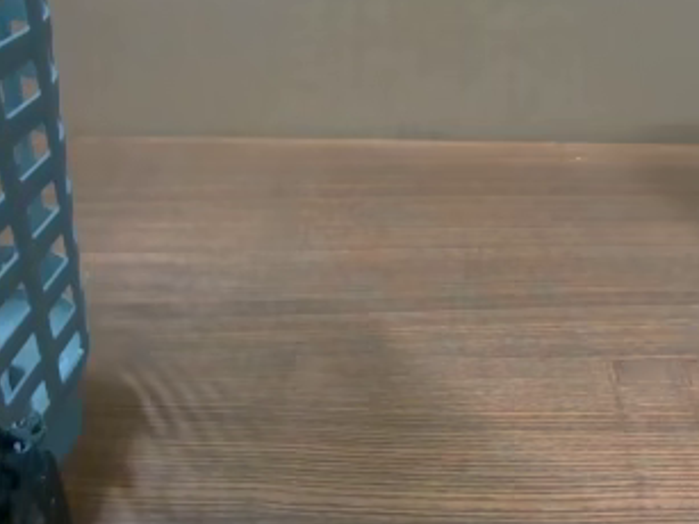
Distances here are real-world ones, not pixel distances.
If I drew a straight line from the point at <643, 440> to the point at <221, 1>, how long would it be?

Straight line: 17.9 in.

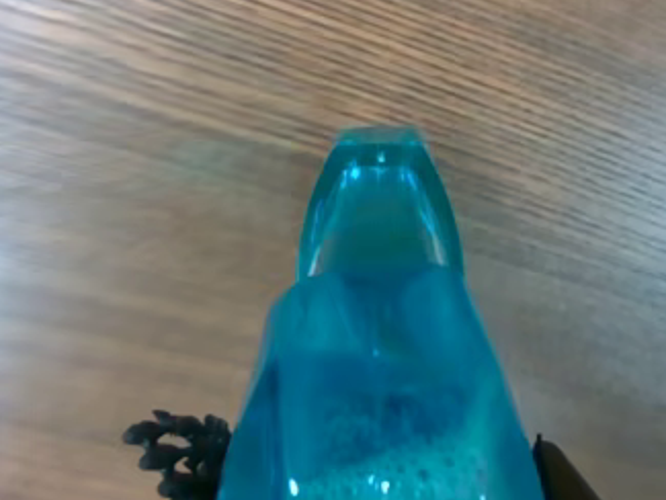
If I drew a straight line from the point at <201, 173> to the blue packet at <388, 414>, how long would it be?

Straight line: 6.0 in.

